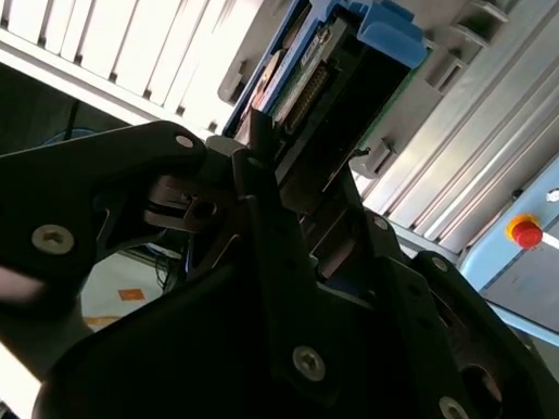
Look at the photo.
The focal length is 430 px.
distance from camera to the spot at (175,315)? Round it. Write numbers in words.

seven centimetres

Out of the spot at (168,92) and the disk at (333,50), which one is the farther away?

the spot at (168,92)

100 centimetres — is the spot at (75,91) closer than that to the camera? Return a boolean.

true

